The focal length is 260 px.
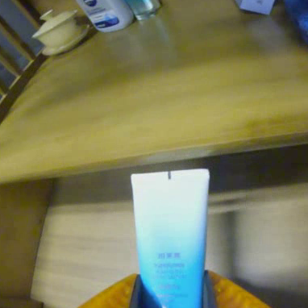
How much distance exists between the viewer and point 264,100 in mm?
167

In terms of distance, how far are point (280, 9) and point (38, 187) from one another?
1.333 feet

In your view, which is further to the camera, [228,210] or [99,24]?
[99,24]

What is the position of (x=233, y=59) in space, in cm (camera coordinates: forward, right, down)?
(20.7, 6.6, -9.4)

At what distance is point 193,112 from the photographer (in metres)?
0.185

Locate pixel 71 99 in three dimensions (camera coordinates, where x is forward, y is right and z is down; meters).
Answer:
(0.270, -0.089, -0.068)

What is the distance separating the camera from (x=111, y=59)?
296mm

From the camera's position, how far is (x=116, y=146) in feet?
0.641

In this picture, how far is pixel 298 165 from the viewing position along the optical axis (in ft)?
0.814

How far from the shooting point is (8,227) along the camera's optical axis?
27.9 centimetres

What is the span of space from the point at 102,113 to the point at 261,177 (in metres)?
0.175

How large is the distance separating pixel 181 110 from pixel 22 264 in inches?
11.32

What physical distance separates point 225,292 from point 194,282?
1.7 centimetres

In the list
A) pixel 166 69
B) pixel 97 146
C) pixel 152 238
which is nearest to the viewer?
pixel 152 238

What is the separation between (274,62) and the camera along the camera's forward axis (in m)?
0.187

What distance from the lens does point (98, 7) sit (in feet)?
1.030

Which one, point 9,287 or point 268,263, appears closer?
point 268,263

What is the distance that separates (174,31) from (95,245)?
304mm

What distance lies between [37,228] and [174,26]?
35.0 centimetres

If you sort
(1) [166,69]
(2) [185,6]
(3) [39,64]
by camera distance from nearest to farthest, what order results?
1. (1) [166,69]
2. (2) [185,6]
3. (3) [39,64]

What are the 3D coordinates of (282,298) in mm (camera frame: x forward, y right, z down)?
(178, 112, 143)

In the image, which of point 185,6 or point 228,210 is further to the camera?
point 185,6

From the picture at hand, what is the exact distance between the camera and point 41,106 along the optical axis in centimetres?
29.3
